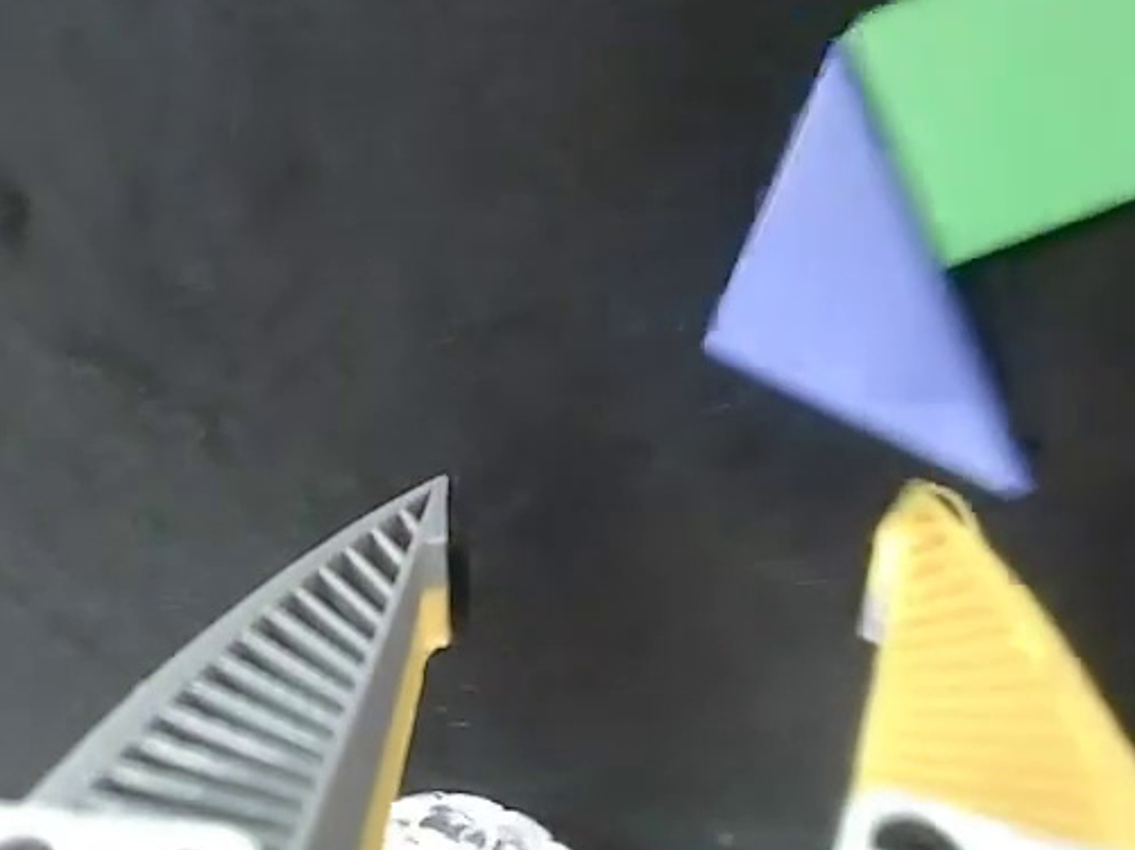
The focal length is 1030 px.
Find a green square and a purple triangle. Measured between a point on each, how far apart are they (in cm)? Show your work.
Green square: pixel (1047, 85), depth: about 13.1 cm
Purple triangle: pixel (841, 311), depth: about 14.8 cm
Difference across the image: about 3.5 cm
Depth difference = 14.8 - 13.1 = 1.7 cm
Total distance = sqrt(difference across the image^2 + depth difference^2) = sqrt(3.5^2 + 1.7^2) = 3.9 cm
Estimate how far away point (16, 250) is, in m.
0.202
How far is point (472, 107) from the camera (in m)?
0.165
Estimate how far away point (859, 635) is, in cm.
16.3
